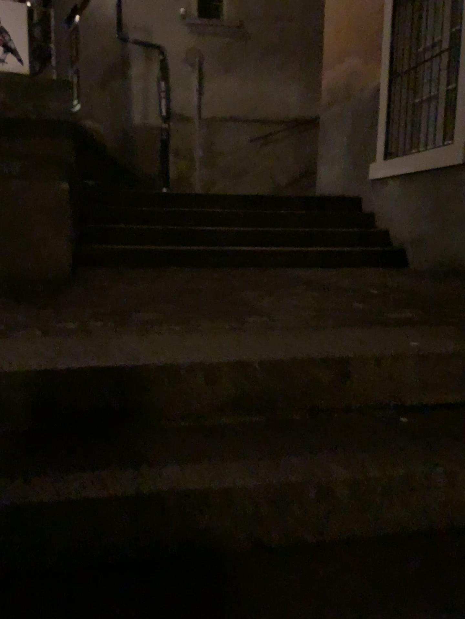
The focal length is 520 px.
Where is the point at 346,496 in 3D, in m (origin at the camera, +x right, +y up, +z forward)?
(0.25, -0.42, 1.12)

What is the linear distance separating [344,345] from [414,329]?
345 mm

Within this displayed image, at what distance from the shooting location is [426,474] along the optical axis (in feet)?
3.86

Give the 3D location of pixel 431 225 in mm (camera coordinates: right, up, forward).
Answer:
(1555, 607, 4023)

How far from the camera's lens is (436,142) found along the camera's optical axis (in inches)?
156

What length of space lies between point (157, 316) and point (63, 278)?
1.10 metres

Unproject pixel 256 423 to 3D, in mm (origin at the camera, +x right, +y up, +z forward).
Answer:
(67, -322, 1378)

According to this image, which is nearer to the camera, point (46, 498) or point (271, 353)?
point (46, 498)

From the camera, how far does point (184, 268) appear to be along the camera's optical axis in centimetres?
358

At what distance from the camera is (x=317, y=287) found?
8.95 feet

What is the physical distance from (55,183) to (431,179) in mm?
2839

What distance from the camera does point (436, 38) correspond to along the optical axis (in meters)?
4.20

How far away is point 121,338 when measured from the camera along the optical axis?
1538 millimetres

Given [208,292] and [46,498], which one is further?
[208,292]

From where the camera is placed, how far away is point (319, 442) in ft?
4.16

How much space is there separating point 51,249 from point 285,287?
123cm

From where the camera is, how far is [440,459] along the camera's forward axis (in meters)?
1.23

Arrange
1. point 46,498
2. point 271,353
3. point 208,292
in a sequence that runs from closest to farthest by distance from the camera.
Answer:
point 46,498, point 271,353, point 208,292

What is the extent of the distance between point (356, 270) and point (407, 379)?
7.44 feet

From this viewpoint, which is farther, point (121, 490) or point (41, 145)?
point (41, 145)

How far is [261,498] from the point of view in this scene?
1.10 meters

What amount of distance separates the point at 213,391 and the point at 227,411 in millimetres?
74

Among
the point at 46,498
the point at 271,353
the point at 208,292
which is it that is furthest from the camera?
the point at 208,292
